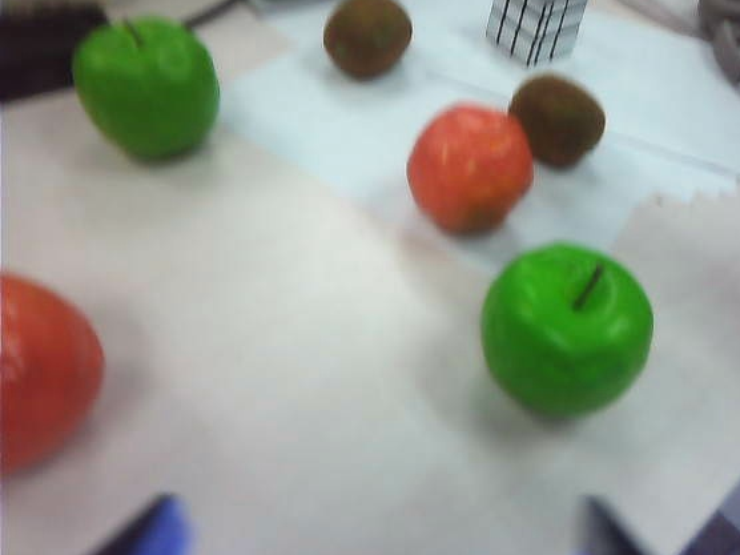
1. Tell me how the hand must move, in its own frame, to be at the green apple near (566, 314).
right 6.5 cm, then down 7.2 cm, then forward 16.0 cm
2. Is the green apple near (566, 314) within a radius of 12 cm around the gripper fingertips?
no
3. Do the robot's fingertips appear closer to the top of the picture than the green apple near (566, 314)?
no
